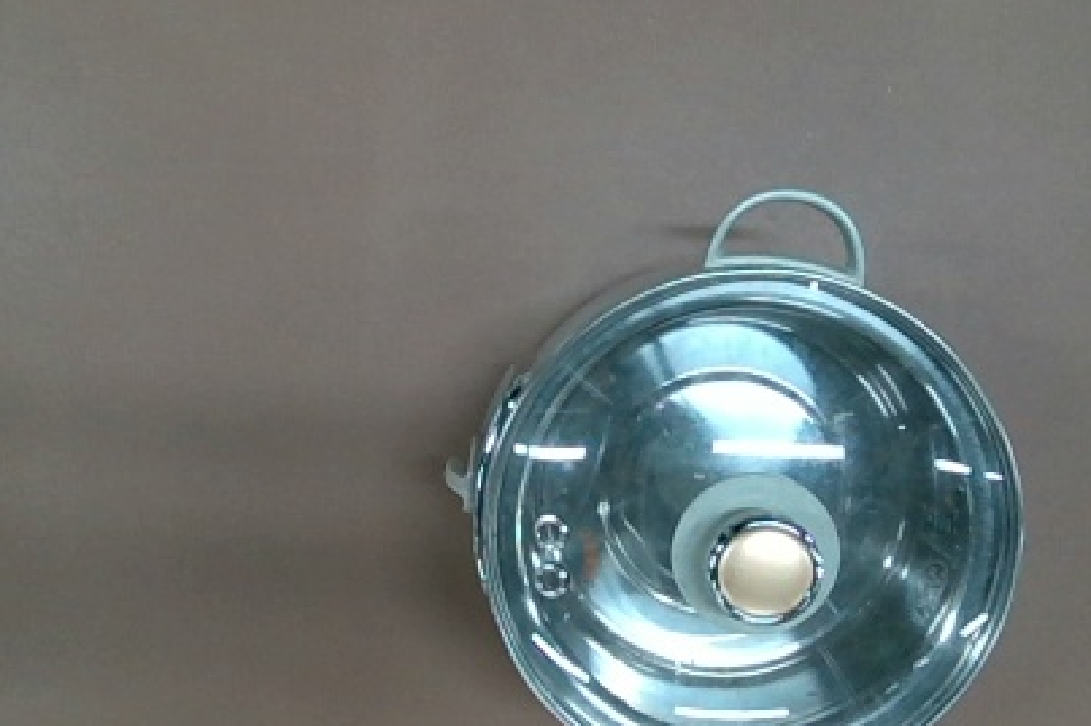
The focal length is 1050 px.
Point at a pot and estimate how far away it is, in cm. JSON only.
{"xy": [746, 533], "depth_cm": 42.1}
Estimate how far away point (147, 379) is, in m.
0.603
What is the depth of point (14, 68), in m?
0.586
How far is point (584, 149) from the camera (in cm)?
58.0
